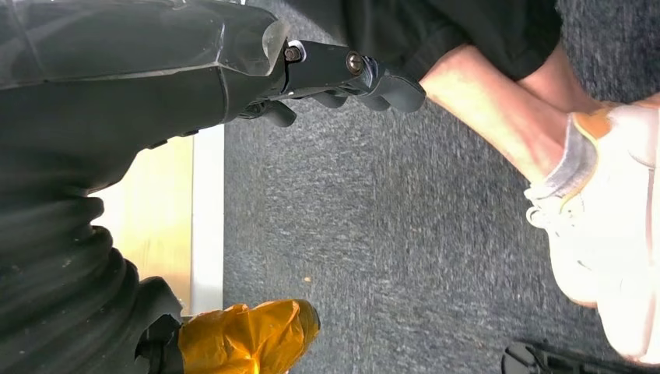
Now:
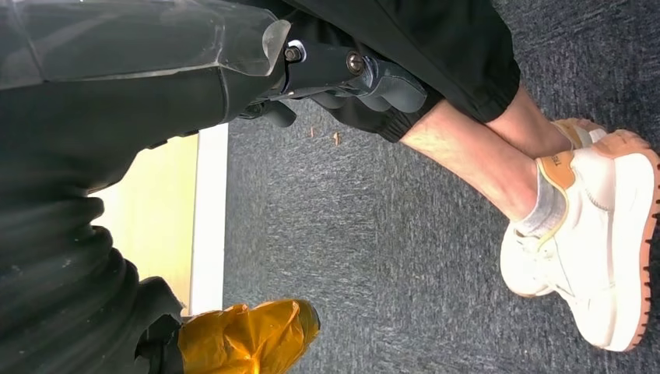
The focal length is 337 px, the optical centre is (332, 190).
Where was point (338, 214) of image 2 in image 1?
[336, 172]
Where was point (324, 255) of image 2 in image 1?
[323, 214]
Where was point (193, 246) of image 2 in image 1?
[192, 210]
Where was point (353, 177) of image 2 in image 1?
[351, 133]
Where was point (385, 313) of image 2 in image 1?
[382, 267]
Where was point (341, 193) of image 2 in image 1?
[339, 151]
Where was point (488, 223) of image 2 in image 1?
[486, 173]
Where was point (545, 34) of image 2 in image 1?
out of view
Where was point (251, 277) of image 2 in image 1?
[251, 239]
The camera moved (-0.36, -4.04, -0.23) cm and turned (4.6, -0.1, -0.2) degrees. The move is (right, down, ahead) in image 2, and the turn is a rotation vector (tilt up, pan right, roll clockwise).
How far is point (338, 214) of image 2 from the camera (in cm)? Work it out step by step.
Same point in image 1: (336, 172)
Lens distortion: small
With the camera's turn undone = (336, 172) rotated by (-4.6, 0.1, 0.2) degrees = (337, 199)
Disparity in y = 199 - 214 = -15 px
Pixels from centre = 199 - 190 = 9 px
Depth = (focal length · move down - pixels from centre · move ahead) / disparity = (337 · (-4.04) - 9 · (-0.23)) / (-15) = (-1361.48 - (-2.07)) / (-15) = -1359.41 / (-15) = 90.6 cm
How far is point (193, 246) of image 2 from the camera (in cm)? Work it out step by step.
Same point in image 1: (192, 210)
Lens distortion: small
With the camera's turn undone = (192, 210) rotated by (-4.6, 0.1, 0.2) degrees = (191, 237)
Disparity in y = 237 - 246 = -9 px, too small to triangulate
Depth by eye ≈ 145.8 cm
